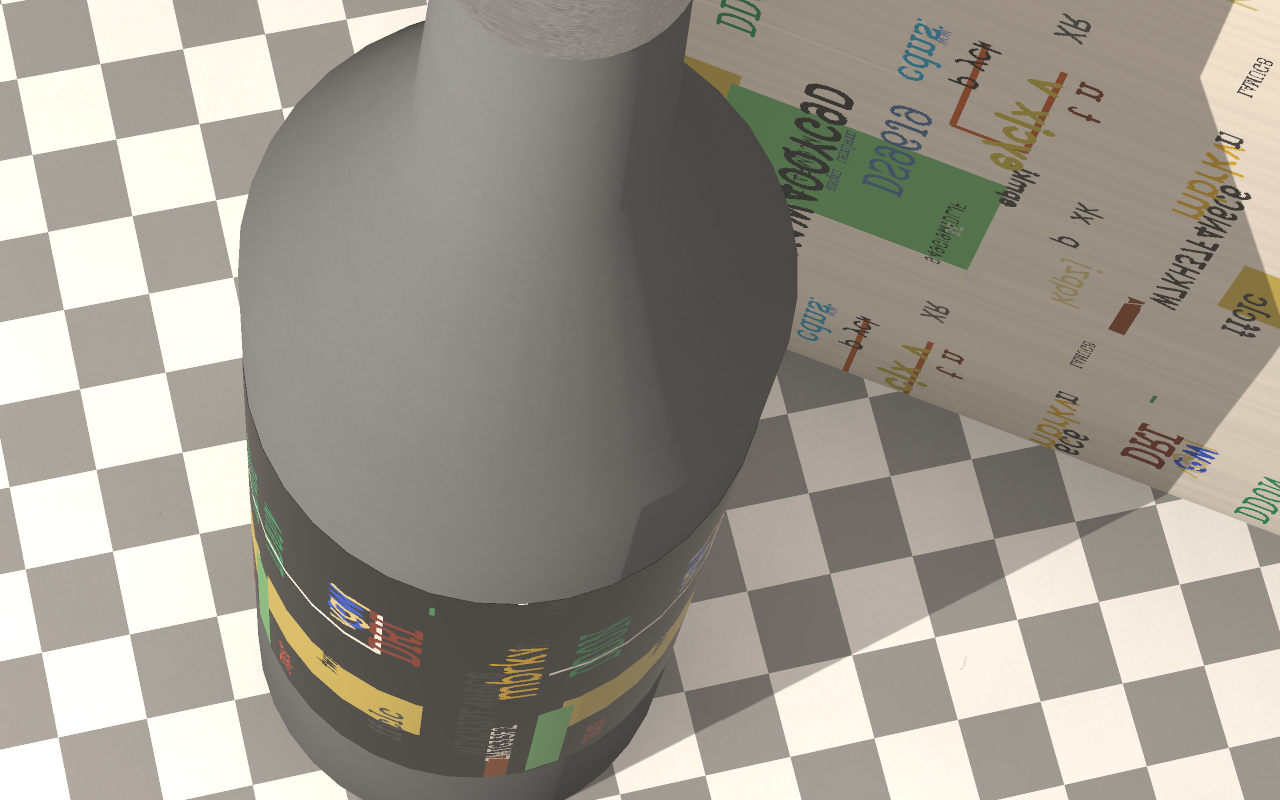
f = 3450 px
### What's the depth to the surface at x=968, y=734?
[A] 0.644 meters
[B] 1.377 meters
A

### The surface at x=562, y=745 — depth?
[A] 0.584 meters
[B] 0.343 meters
A

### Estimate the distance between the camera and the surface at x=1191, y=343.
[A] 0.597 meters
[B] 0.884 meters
A

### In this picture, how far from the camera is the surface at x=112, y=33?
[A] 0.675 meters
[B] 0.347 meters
A

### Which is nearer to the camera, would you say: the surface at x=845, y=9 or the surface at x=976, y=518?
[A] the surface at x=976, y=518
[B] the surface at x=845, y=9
B

